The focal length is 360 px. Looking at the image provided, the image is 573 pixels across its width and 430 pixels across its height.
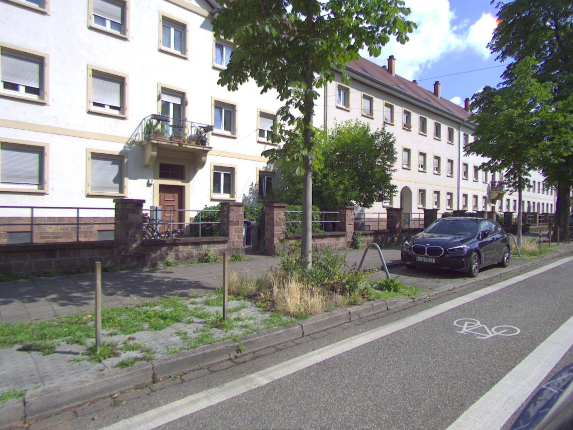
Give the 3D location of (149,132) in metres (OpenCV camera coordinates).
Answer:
(-5.44, -3.12, 13.74)

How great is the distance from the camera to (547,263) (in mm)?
11662

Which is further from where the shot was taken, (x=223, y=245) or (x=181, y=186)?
(x=181, y=186)

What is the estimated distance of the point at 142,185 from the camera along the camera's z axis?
14.2m

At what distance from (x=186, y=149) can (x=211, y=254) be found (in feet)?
23.6

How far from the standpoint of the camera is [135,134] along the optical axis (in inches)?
550

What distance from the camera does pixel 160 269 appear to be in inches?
320

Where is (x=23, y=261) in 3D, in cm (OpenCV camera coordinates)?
(-507, 85, 660)

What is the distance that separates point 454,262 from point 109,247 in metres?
8.08

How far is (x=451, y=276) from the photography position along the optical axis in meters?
8.98

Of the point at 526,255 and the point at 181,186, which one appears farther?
the point at 181,186

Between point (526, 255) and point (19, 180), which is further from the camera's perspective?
point (526, 255)

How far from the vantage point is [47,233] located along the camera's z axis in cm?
1188

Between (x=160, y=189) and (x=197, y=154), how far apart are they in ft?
7.09

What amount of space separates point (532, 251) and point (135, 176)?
51.2ft

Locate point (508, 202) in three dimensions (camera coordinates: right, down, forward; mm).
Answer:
(27113, -1513, 45142)

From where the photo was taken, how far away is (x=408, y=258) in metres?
9.79

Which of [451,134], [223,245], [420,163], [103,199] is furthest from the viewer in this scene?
[451,134]

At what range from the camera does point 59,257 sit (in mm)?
7043

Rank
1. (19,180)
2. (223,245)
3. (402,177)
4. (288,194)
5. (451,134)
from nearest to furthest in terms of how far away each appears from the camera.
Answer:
(223,245)
(19,180)
(288,194)
(402,177)
(451,134)

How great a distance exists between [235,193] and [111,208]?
9.54 metres

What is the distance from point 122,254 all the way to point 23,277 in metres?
1.87

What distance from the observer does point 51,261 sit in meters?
6.91
